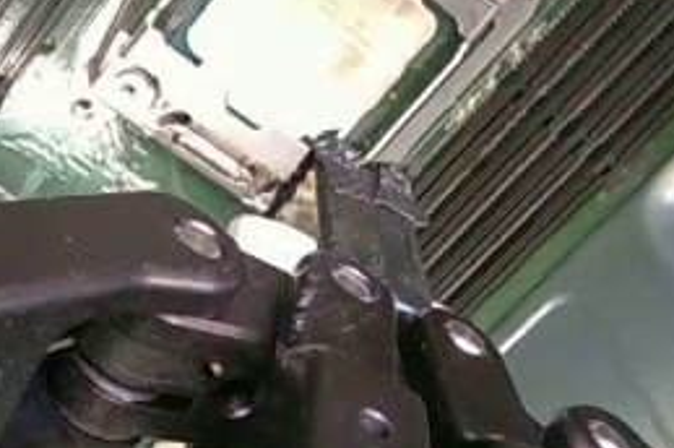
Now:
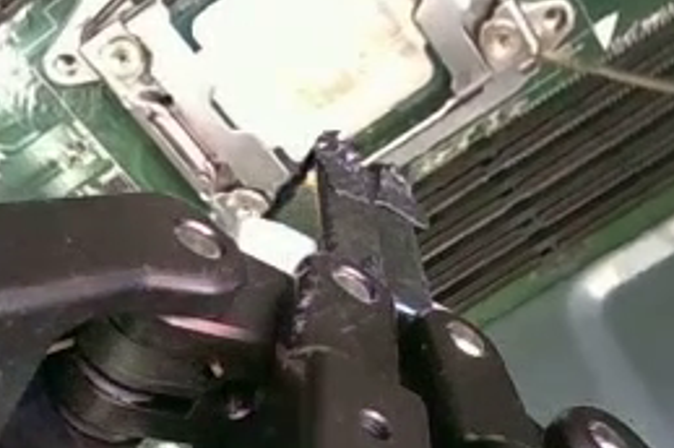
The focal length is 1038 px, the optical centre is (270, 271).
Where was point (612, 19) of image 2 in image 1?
out of view
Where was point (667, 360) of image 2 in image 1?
out of view
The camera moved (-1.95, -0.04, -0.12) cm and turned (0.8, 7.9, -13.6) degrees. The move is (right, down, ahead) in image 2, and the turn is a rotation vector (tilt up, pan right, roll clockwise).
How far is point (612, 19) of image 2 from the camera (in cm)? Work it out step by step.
Same point in image 1: out of view, so can't triangulate
Depth ≈ 23.1 cm
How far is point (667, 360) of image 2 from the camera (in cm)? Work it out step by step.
Same point in image 1: out of view, so can't triangulate
Depth ≈ 23.2 cm
